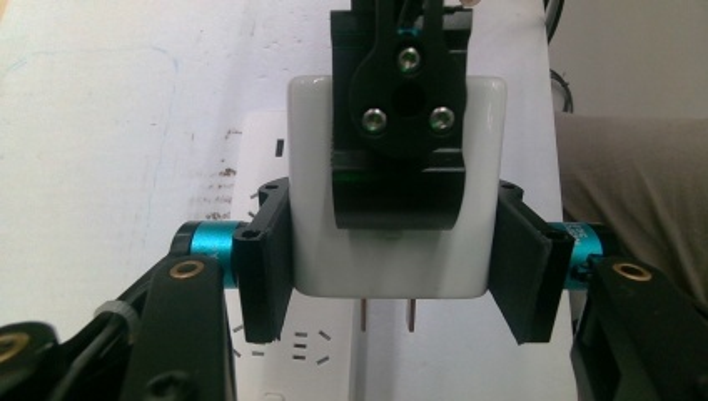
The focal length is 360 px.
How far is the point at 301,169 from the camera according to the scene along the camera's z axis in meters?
0.083

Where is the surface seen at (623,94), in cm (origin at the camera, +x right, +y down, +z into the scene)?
(72.6, -28.6, 96.9)

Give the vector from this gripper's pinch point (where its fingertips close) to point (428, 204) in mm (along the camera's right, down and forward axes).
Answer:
(6, -7, -38)

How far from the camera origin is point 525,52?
272mm

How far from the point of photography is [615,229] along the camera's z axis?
0.374 meters

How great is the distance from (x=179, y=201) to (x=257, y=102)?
99 millimetres

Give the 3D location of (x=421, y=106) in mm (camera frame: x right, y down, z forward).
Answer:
(13, -18, 70)

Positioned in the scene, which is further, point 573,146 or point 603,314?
point 573,146

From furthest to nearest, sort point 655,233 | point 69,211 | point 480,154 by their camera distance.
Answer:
1. point 655,233
2. point 69,211
3. point 480,154

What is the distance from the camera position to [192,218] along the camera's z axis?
273 mm

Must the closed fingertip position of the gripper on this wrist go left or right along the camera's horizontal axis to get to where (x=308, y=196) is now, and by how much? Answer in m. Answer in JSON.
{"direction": "left", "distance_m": 0.020}

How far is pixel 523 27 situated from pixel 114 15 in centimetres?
36.1

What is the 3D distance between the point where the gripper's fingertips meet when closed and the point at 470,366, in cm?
15.8

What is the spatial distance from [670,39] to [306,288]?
1.346m

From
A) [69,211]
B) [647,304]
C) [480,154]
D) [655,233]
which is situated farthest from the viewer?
[655,233]

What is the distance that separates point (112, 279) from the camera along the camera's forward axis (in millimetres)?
270

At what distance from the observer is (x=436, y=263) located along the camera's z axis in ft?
0.290

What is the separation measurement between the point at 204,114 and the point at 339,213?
25.9cm

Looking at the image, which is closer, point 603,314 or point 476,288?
point 603,314

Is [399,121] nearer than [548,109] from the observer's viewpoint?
Yes

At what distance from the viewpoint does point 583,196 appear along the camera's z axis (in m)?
0.377

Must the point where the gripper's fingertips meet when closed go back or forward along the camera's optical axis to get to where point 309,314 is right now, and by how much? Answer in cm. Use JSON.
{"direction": "forward", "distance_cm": 10.2}

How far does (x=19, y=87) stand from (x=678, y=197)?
0.624m

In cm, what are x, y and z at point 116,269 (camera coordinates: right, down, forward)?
(-18.0, 5.2, 27.2)

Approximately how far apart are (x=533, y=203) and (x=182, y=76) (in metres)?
0.295

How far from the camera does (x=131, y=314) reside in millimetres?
64

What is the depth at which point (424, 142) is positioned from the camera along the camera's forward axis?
0.070m
